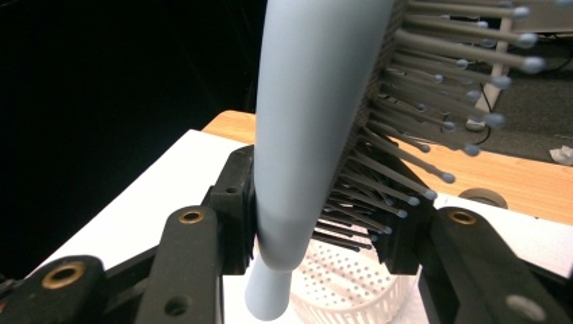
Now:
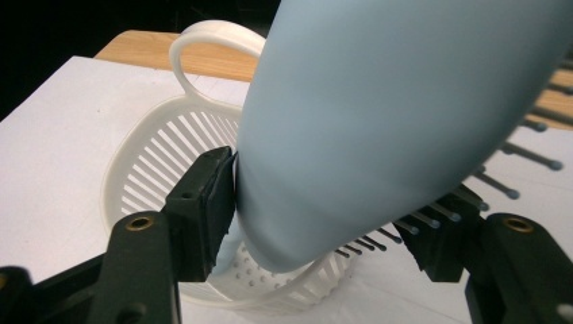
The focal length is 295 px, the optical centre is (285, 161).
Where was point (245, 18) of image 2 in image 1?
hidden
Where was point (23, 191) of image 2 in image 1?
[157, 228]
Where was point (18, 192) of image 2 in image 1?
[153, 229]
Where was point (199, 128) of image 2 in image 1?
hidden
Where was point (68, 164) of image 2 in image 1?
hidden
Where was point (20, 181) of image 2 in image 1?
[154, 221]
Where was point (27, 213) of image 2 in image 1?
hidden
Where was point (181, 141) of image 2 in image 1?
hidden
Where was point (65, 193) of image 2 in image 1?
hidden
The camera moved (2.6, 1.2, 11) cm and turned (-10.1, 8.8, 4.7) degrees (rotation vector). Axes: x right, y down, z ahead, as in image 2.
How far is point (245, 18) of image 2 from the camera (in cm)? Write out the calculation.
Same point in image 1: hidden, so can't triangulate
Depth: about 130.6 cm
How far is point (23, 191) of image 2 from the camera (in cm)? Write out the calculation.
Same point in image 1: (157, 228)
Lens distortion: small
Without the rotation = (157, 228) rotated by (10.1, -8.8, -4.7) degrees = (108, 191)
Parallax in x = 108 - 23 = 85 px
Pixels from centre = 108 - 285 = -177 px
Depth = (focal length * move right - pixels from centre * move ahead) / parallax = (295 * 2.6 - (-177) * 11) / 85 = (767 - (-1947)) / 85 = 2714 / 85 = 31.9 cm
